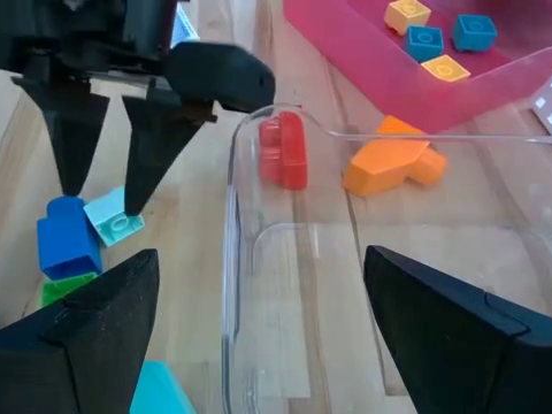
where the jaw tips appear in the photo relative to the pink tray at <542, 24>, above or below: below
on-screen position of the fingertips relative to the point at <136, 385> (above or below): above
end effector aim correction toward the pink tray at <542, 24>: right: 28.1 centimetres / up: 9.3 centimetres
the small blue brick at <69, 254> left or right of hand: left
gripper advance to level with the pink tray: 29.5 centimetres
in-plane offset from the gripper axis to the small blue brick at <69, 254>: left: 11.5 centimetres / down: 5.6 centimetres
